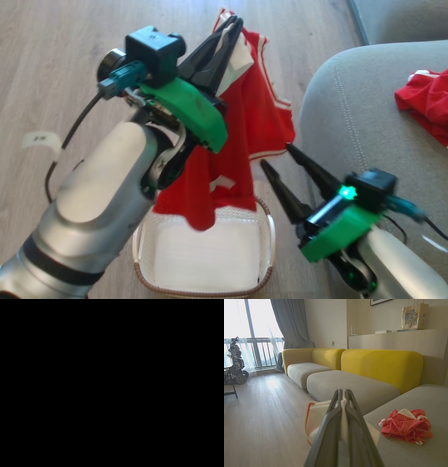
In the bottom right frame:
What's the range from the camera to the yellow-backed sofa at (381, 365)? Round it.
around 1.3 m
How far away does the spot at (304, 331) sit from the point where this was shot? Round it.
around 3.4 m
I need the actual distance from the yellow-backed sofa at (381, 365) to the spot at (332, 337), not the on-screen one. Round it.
around 1.6 m
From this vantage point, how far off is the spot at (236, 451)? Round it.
around 0.9 m
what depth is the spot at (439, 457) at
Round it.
around 0.4 m
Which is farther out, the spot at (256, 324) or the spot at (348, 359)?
the spot at (256, 324)
